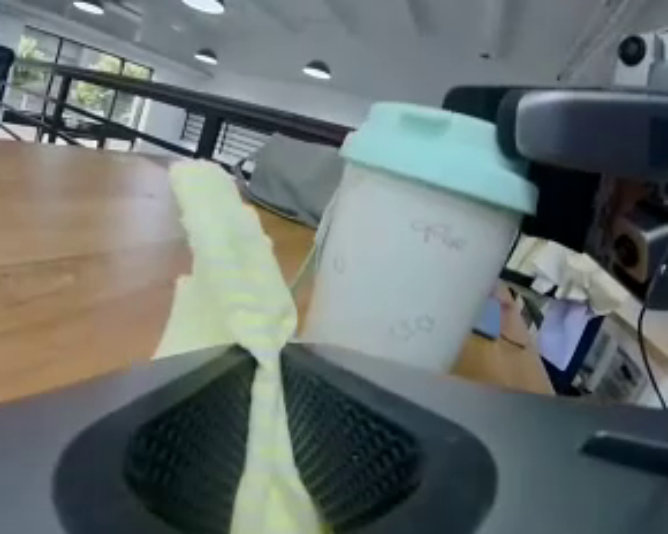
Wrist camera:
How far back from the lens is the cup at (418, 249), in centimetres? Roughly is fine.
The cup at (418, 249) sits about 13 centimetres away.

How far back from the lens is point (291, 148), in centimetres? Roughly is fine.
Point (291, 148) sits about 75 centimetres away.

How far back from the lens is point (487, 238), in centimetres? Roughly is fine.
Point (487, 238) sits about 12 centimetres away.

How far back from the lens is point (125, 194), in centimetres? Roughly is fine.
Point (125, 194) sits about 51 centimetres away.

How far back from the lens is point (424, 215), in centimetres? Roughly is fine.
Point (424, 215) sits about 12 centimetres away.

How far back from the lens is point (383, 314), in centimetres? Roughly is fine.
Point (383, 314) sits about 14 centimetres away.

